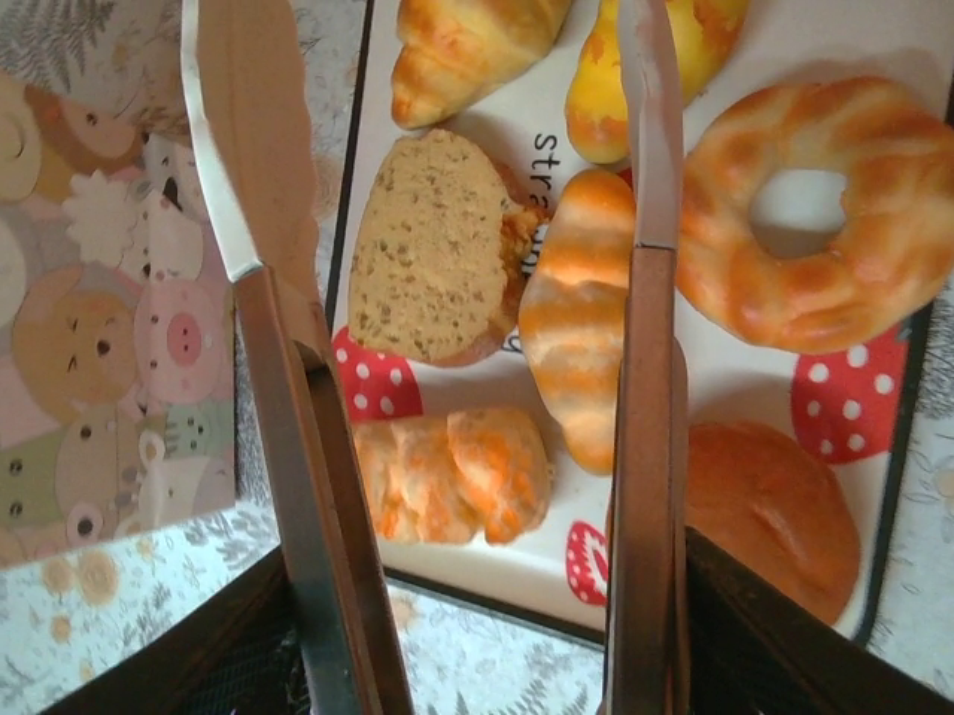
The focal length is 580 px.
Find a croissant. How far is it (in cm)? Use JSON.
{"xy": [465, 48], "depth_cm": 25.3}
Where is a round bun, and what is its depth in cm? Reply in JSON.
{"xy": [859, 127], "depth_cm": 20.5}
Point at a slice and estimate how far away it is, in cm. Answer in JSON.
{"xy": [444, 234], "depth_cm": 27.5}
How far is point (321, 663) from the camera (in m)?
0.07
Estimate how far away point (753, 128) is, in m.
0.22
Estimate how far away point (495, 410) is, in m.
0.26
